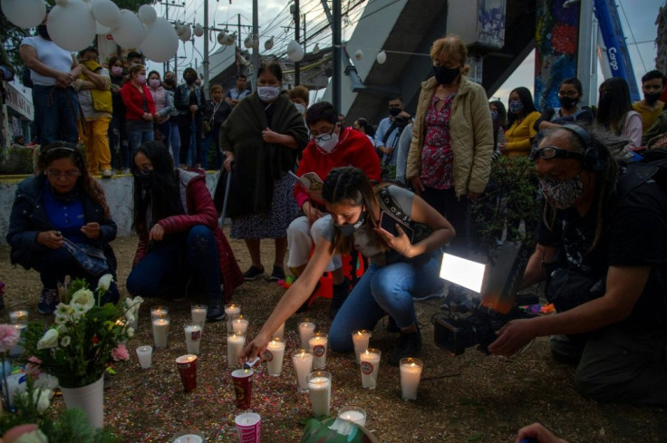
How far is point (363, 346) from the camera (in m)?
3.019
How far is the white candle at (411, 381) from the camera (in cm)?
260.4
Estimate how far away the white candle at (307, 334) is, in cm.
326.0
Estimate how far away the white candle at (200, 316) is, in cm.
362.5
